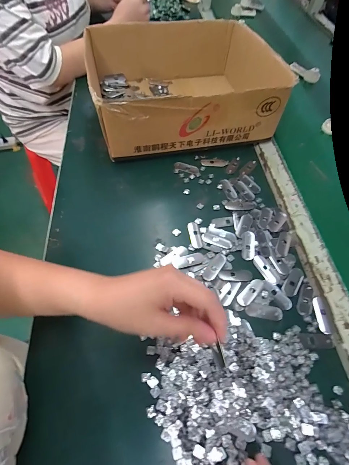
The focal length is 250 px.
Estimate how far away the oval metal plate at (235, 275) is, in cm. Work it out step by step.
Endpoints: (218, 275), (252, 275)
Physical size ≈ 5.2 cm
Apparent size = 252 - 218 = 34 px
Distance = focal length * physical size / apparent size = 250 * 5.2 / 34 = 38.2 cm
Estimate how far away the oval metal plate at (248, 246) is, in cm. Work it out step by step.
Endpoints: (249, 231), (248, 261)
Physical size ≈ 4.9 cm
Apparent size = sqrt((249 - 248)^2 + (261 - 231)^2) = 30 px
Distance = focal length * physical size / apparent size = 250 * 4.9 / 30 = 40.8 cm
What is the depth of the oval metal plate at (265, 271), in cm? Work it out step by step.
Endpoints: (255, 255), (278, 284)
Physical size ≈ 5.7 cm
Apparent size = sqrt((278 - 255)^2 + (284 - 255)^2) = 37 px
Distance = focal length * physical size / apparent size = 250 * 5.7 / 37 = 38.5 cm
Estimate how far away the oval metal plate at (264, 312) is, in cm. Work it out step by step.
Endpoints: (245, 308), (282, 315)
Physical size ≈ 5.4 cm
Apparent size = sqrt((282 - 245)^2 + (315 - 308)^2) = 38 px
Distance = focal length * physical size / apparent size = 250 * 5.4 / 38 = 35.5 cm
